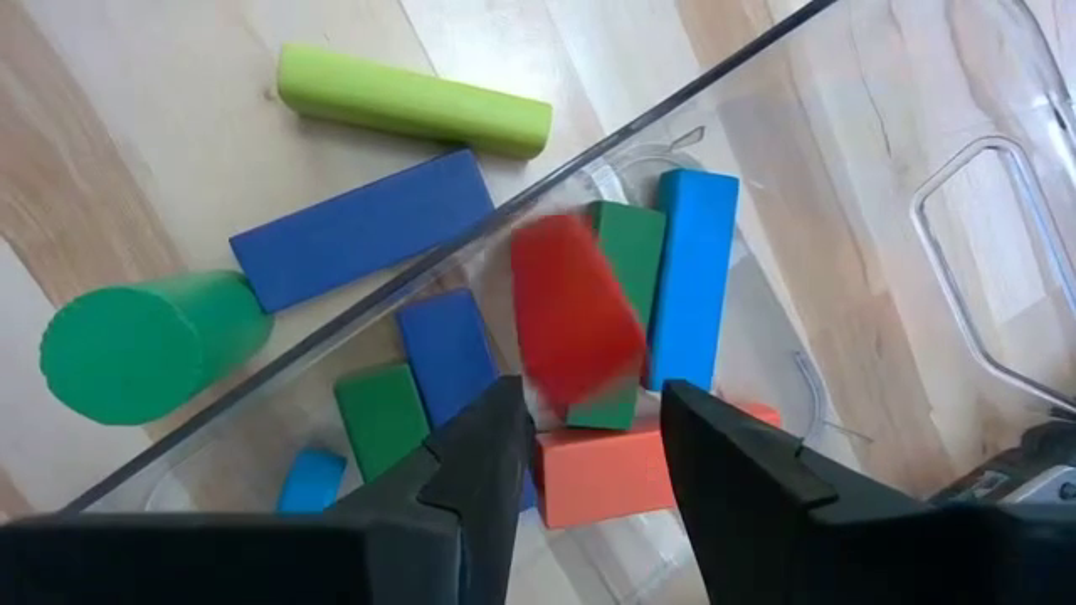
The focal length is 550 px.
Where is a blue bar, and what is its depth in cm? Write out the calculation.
Pixel: (362, 227)
Edge pixels: (247, 277), (483, 185)
Apparent size = sqrt((483 - 247)^2 + (277 - 185)^2) = 253 px
True size: about 7.4 cm
Depth = focal length * true size / apparent size = 550 * 7.4 / 253 = 16.1 cm
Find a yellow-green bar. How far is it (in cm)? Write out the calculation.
Pixel: (412, 101)
Edge pixels: (278, 74), (548, 138)
Apparent size = sqrt((548 - 278)^2 + (138 - 74)^2) = 277 px
True size: about 7.5 cm
Depth = focal length * true size / apparent size = 550 * 7.5 / 277 = 14.9 cm
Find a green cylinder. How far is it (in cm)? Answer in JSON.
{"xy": [143, 343], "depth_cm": 11.3}
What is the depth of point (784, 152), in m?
0.208
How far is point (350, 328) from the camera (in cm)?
17.7
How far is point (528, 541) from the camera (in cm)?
20.1
